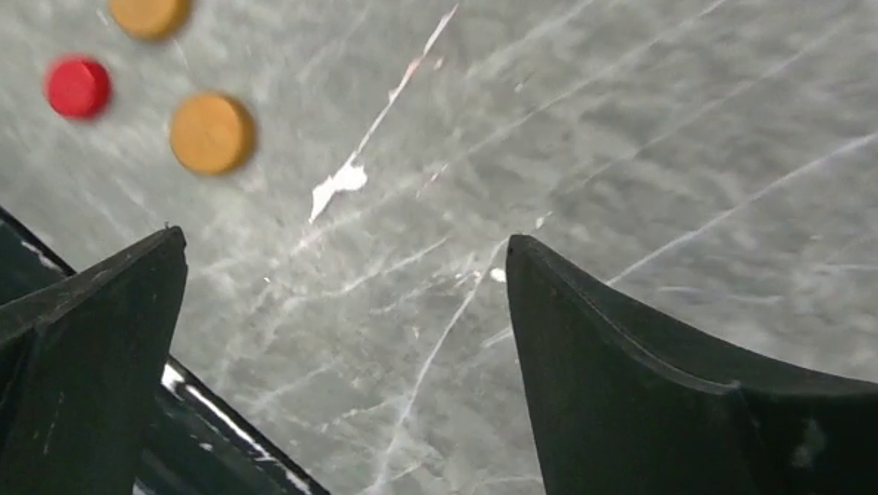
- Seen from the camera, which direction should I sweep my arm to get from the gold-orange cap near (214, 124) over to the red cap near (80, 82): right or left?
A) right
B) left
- B) left
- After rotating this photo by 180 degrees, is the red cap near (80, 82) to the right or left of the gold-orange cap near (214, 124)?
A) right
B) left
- A) right
